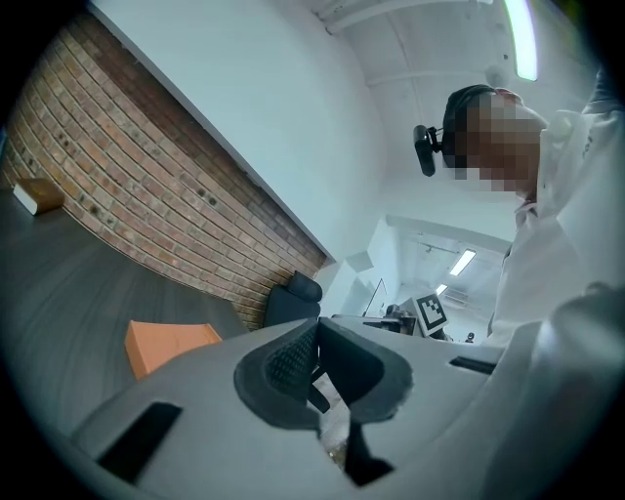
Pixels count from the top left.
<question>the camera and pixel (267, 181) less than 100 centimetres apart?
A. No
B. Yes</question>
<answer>B</answer>
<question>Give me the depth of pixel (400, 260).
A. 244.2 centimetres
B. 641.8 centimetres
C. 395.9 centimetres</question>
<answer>C</answer>
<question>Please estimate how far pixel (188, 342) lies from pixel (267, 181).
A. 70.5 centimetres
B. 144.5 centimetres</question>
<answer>A</answer>
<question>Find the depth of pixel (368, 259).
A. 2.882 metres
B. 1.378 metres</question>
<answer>B</answer>
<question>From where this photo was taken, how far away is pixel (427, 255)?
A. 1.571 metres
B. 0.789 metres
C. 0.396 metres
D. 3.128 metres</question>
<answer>D</answer>
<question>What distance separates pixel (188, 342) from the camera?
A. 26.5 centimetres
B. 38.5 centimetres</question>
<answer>A</answer>
